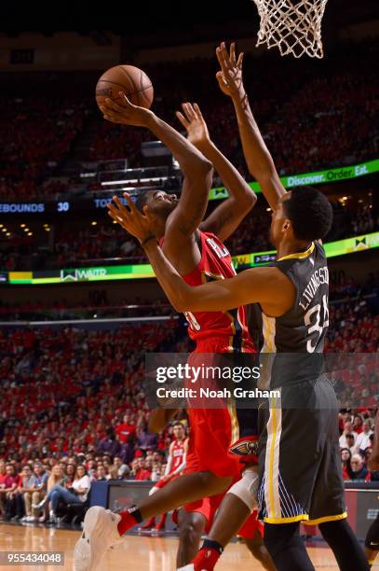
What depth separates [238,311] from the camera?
448 centimetres

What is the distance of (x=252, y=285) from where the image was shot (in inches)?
129

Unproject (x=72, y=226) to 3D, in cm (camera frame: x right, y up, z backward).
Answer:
(-430, 217, -2914)

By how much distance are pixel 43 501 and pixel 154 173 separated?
13.1 m

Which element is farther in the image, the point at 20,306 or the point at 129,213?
the point at 20,306

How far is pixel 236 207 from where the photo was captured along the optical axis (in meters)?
4.86

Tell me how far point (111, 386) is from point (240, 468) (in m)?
17.7

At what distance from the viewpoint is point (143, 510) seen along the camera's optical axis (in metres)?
4.33

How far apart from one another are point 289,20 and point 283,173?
16791 millimetres

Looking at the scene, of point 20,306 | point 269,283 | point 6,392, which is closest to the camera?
point 269,283

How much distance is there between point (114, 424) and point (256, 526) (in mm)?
13685

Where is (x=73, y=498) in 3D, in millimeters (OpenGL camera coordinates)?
(-1857, -3395, -12695)

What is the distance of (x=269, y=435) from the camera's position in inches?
133

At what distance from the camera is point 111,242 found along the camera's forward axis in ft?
89.8

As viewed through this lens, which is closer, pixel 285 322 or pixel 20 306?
pixel 285 322

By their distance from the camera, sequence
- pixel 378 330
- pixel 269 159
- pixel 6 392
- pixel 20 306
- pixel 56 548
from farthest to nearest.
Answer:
pixel 20 306 → pixel 6 392 → pixel 378 330 → pixel 56 548 → pixel 269 159

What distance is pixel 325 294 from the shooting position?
11.7 ft

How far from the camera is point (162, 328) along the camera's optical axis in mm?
24094

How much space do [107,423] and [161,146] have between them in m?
10.2

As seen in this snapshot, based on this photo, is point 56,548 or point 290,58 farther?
point 290,58

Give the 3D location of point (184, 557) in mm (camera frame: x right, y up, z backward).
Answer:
(-25, -1473, -4316)

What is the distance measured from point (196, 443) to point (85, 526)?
73 cm

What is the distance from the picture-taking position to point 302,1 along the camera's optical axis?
6.27 meters
